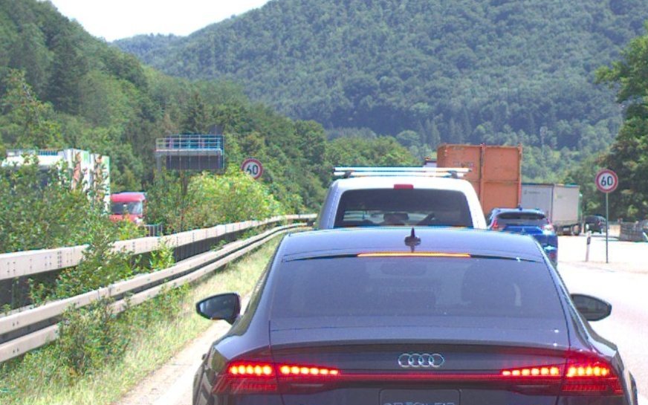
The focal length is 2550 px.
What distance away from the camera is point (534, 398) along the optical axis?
9.69 metres

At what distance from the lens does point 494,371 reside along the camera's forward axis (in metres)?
9.69

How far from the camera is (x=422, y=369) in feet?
31.7

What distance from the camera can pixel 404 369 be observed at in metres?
9.71

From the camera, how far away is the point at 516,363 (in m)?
9.74

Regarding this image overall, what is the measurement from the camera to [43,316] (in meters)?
18.9

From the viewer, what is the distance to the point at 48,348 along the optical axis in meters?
18.9

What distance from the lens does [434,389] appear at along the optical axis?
963 centimetres
